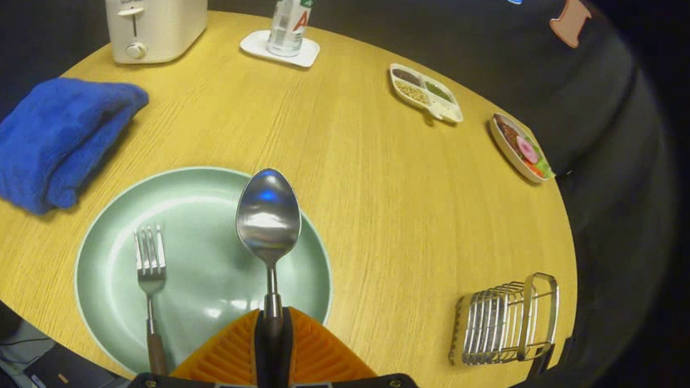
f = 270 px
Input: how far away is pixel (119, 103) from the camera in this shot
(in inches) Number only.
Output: 6.7
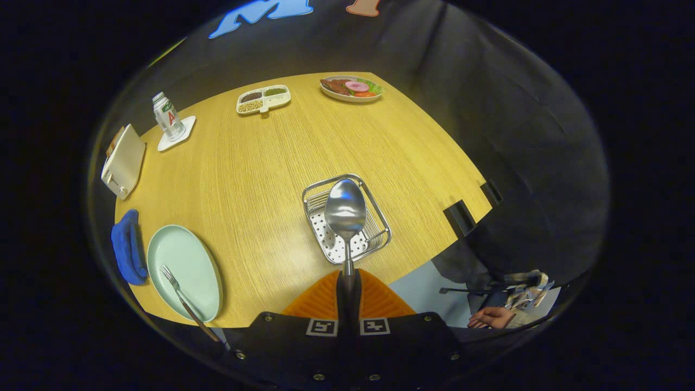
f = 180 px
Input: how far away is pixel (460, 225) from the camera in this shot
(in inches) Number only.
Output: 11.2
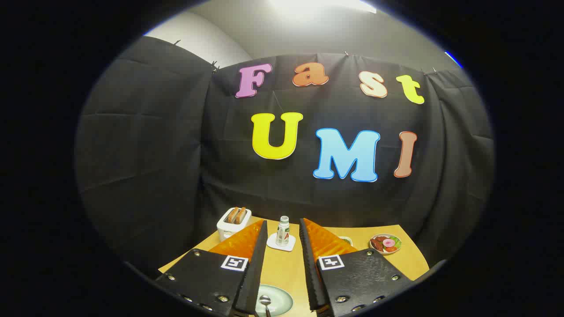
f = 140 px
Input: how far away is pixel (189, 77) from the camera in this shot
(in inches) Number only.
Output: 24.4
